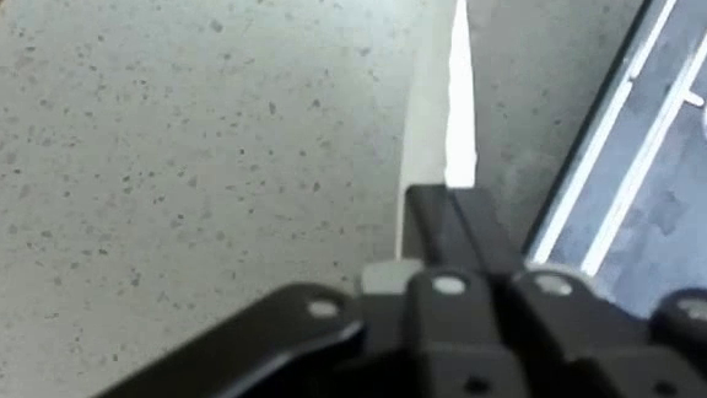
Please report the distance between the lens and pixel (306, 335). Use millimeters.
115 millimeters
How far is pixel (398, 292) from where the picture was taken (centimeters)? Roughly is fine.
13 centimeters
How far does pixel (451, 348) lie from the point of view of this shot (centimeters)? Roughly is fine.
11 centimeters
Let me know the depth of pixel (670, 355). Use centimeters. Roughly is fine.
11 centimeters
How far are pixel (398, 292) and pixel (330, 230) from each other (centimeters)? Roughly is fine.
27 centimeters
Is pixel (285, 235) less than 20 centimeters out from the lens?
no
